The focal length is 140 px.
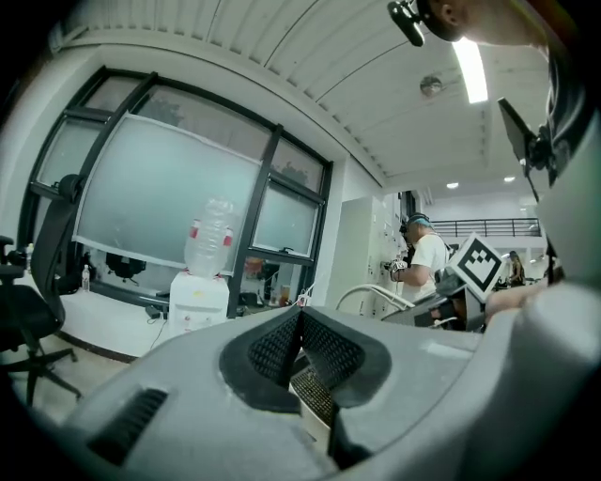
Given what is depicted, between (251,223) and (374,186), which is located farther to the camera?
(374,186)

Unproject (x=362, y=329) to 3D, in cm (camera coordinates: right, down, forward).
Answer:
(3.4, 5.1, 6.7)

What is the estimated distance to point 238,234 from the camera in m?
1.314

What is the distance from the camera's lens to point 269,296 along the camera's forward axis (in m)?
1.705

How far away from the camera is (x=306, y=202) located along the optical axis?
183.5cm

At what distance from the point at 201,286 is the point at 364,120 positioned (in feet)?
7.895

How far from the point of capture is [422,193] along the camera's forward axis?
5900 millimetres

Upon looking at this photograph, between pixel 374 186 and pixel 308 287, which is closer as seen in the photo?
pixel 308 287

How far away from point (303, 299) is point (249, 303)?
64.9 cm

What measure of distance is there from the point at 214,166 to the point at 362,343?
158.0 centimetres

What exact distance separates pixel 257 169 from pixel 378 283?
1835 millimetres

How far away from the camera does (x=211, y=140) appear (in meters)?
1.123

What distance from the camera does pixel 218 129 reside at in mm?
1155

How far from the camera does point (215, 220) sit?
67.5cm

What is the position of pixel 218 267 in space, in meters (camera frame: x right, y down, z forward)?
(-0.476, 0.170, 0.742)

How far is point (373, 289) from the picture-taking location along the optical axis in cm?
21.3
